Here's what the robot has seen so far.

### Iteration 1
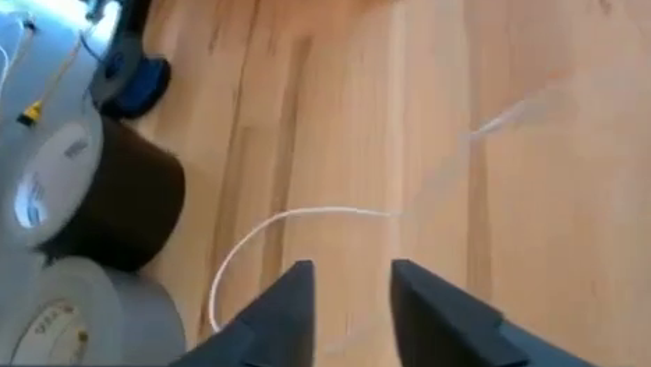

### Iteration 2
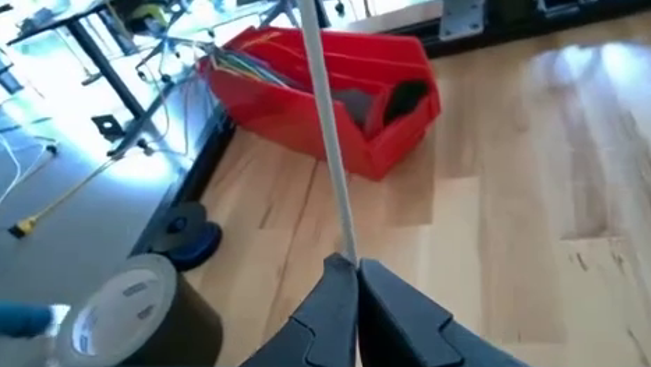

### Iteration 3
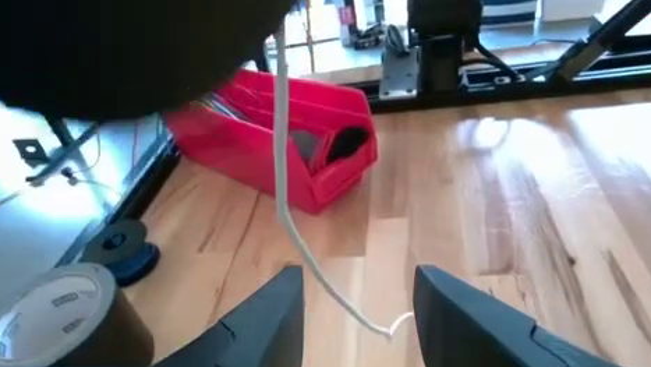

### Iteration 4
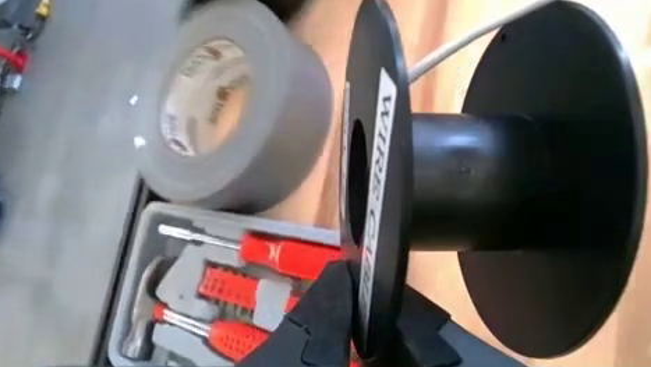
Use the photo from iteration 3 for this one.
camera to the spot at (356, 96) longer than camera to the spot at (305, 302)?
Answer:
Yes.
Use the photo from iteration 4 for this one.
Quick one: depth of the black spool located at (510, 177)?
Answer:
10.1 cm.
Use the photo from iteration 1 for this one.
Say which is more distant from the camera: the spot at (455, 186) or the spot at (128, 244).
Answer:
I'd go with the spot at (128, 244).
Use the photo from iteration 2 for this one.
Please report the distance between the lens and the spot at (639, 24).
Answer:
It's roughly 41.6 cm from the lens.
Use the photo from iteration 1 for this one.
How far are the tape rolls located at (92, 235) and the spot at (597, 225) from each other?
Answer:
About 28.6 cm apart.
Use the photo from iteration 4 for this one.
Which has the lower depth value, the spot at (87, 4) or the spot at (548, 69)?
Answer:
The spot at (548, 69), I think.
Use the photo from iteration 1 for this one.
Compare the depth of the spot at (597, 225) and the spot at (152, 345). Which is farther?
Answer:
the spot at (152, 345)
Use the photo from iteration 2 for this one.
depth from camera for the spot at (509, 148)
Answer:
36.6 cm or so.
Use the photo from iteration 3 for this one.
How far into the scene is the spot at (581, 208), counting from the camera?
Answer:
Approximately 42.7 cm.
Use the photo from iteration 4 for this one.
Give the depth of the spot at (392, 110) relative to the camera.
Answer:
The spot at (392, 110) sits about 7.3 cm away.
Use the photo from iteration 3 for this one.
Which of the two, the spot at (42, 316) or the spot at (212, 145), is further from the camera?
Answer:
My answer is the spot at (212, 145).
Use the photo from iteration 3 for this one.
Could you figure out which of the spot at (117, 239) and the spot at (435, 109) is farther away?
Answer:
The spot at (435, 109).
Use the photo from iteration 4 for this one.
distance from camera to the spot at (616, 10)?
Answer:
22.6 cm from the camera.
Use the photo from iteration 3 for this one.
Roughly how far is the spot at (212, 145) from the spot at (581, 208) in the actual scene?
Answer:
That's roughly 40.9 cm.
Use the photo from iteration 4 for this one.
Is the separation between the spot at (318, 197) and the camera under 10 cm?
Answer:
No.
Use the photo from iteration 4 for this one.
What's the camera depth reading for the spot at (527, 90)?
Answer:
Around 11.1 cm.
